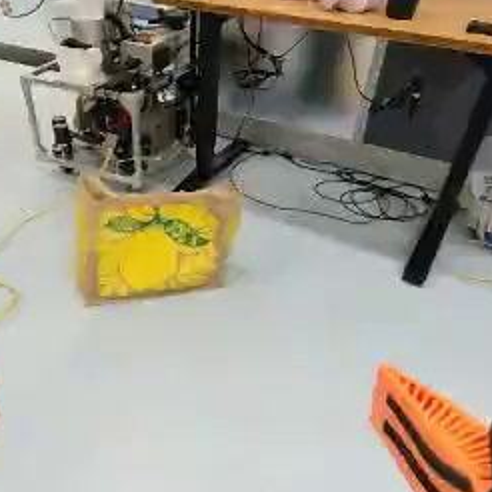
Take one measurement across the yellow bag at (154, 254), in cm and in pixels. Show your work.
Real span ~ 29.6 cm
Edge pixels: (153, 294), (158, 192)
Span in the image = sqrt((158 - 153)**2 + (294 - 192)**2) = 102 px
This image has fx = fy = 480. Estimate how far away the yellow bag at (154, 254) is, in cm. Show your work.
Depth = focal length * real span / span in the image = 480 * 29.6 / 102 = 139.3 cm
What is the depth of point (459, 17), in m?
1.24
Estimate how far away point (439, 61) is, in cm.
162.9
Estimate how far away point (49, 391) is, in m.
1.18
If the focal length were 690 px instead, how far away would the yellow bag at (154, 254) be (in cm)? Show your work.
Depth = focal length * real span / span in the image = 690 * 29.6 / 102 = 200.2 cm
